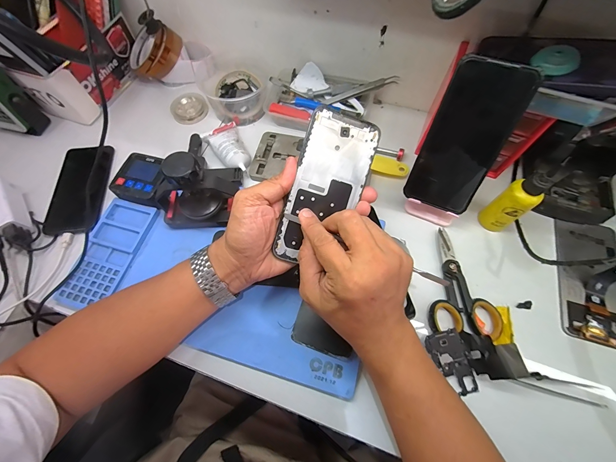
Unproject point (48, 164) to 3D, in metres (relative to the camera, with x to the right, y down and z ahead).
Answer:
(-0.420, -0.108, 0.443)

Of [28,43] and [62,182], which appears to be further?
[62,182]

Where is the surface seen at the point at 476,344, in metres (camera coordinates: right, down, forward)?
(0.185, 0.125, 0.320)

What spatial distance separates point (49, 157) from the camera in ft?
1.471

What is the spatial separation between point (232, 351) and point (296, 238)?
0.155m

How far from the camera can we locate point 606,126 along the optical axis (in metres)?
0.337

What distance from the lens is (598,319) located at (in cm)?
33.6

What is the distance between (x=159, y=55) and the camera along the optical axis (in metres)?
0.458

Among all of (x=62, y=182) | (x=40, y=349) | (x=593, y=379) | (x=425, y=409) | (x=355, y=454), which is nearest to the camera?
(x=425, y=409)

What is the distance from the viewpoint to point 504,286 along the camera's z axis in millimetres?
363

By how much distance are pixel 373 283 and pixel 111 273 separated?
0.336 metres

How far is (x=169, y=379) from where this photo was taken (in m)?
0.447

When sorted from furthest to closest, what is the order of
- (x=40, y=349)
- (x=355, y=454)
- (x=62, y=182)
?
(x=355, y=454) > (x=62, y=182) > (x=40, y=349)

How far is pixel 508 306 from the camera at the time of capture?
1.135ft

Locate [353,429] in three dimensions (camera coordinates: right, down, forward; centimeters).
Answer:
(4.8, 21.5, 31.3)

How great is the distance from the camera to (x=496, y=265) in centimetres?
37.5

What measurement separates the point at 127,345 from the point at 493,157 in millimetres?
430

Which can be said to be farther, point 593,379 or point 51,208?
point 51,208

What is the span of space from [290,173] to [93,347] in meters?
0.250

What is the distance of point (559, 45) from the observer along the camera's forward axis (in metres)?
0.320

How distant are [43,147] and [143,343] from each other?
16.70 inches

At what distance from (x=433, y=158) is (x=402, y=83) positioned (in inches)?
7.42

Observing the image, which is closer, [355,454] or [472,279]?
[472,279]
